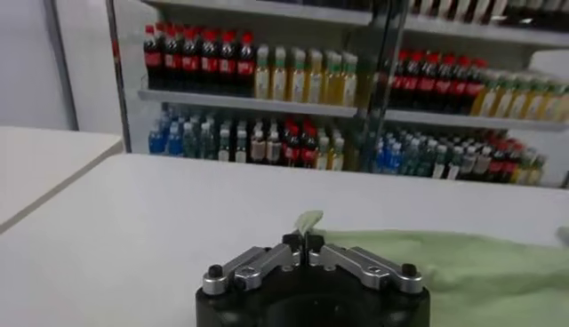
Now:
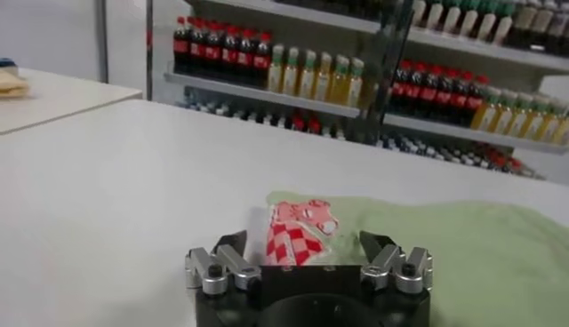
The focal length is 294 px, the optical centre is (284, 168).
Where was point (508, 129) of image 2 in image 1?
[508, 111]
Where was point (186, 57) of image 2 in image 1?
[161, 70]
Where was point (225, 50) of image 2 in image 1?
[204, 58]
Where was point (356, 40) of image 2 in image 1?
[341, 31]
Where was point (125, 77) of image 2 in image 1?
[92, 94]
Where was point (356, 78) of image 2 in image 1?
[351, 75]
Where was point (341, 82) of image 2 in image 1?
[335, 80]
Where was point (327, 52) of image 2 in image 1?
[316, 49]
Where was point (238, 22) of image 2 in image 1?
[214, 24]
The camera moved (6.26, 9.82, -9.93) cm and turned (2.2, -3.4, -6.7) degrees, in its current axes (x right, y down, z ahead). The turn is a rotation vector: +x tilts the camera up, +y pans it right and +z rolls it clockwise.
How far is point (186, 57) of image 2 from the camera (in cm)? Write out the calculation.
In image 1: (161, 70)
Lens distortion: small
With the camera's turn undone = (161, 70) rotated by (-2.2, 3.4, 6.7) degrees = (193, 72)
Parallax in y = 72 - 57 = 15 px
Pixels from centre = 72 - 168 = -96 px
Depth = (focal length × move down - pixels from centre × move ahead) / parallax = (294 × 9.82 - (-96) × (-9.93)) / 15 = (2887.08 - 953.28) / 15 = 1933.8 / 15 = 128.9 cm
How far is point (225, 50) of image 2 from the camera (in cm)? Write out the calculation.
In image 1: (204, 58)
Lens distortion: small
With the camera's turn undone = (204, 58) rotated by (-2.2, 3.4, 6.7) degrees = (236, 65)
Parallax in y = 65 - 50 = 15 px
Pixels from centre = 65 - 168 = -103 px
Depth = (focal length × move down - pixels from centre × move ahead) / parallax = (294 × 9.82 - (-103) × (-9.93)) / 15 = (2887.08 - 1022.79) / 15 = 1864.29 / 15 = 124.3 cm
